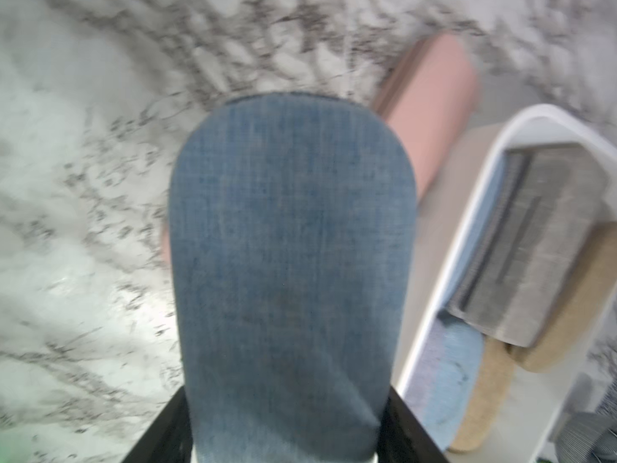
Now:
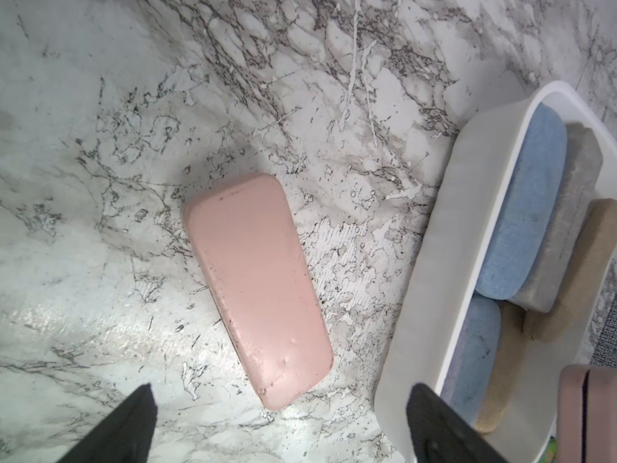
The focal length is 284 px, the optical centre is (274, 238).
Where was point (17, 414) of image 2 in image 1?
[18, 394]
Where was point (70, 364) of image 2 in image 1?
[61, 358]
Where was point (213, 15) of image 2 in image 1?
[195, 44]
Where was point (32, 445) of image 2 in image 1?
[30, 420]
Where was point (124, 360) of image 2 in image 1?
[109, 357]
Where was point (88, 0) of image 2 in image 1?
[76, 37]
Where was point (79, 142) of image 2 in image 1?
[68, 166]
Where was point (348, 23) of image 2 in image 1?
[338, 44]
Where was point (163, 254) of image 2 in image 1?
[144, 267]
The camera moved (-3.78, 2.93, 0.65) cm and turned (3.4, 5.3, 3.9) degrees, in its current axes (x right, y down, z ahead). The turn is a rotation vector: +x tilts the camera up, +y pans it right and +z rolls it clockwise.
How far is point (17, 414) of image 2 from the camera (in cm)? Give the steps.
Same point in image 1: (18, 394)
Lens distortion: small, but non-square pixels can throw off triangulation
Estimated depth ≈ 17.2 cm
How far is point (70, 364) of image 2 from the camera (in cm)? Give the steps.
Same point in image 1: (61, 358)
Lens distortion: small, but non-square pixels can throw off triangulation
Estimated depth ≈ 18.0 cm
